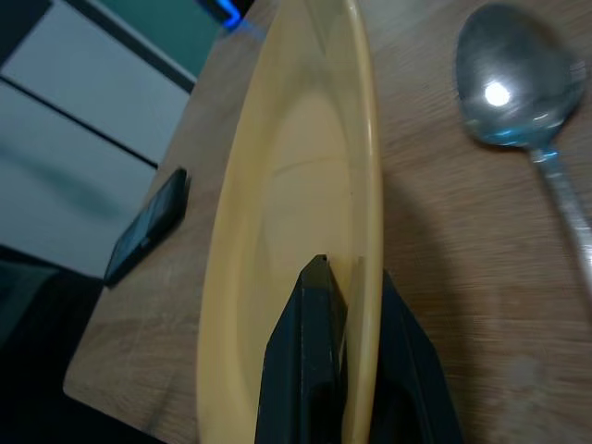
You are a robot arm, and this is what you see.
**If I'm looking through this camera, how far away is point x=120, y=270 in m? Roughly is fine.**
0.45 meters

**please estimate depth for point x=572, y=161
Give it in m. Roughly is fine.**
0.11 meters

**How far is point x=214, y=256 to point x=572, y=161 in m? Roughly is fine.**
0.20 meters

**Depth-wise, point x=243, y=271 or point x=471, y=294: which comes first?**
point x=471, y=294

**How far is it from point x=471, y=294 over to point x=326, y=333 in m? Roughly is fine.**
0.07 meters

**i need the depth for point x=214, y=256
Give it in m. Roughly is fine.**
0.26 meters

**I'd like the distance from the camera to point x=269, y=132. Give it in m. Roughly is fine.**
0.21 meters

